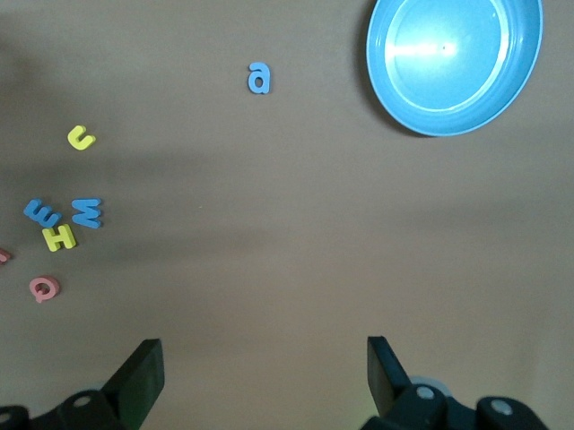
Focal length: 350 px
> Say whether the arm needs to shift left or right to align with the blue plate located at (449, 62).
Right
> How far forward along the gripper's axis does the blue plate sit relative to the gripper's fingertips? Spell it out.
Twenty-six centimetres
